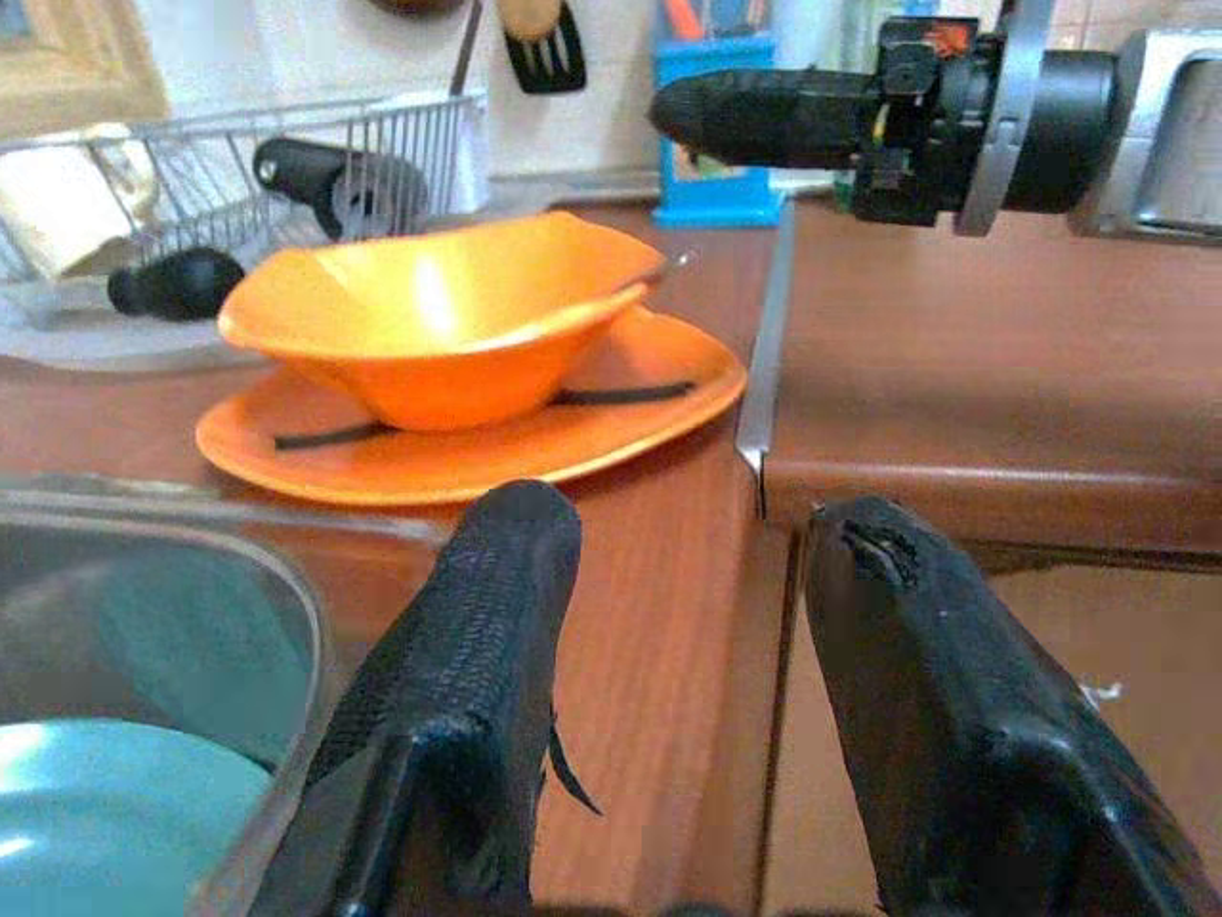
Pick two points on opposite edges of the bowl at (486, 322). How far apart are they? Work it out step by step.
Real span ≈ 13.4 cm
Edges: (268, 354), (640, 301)
Apparent span = sqrt((640 - 268)^2 + (354 - 301)^2) = 376 px
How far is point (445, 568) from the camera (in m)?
0.076
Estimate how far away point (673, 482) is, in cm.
29.5
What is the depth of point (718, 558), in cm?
25.5
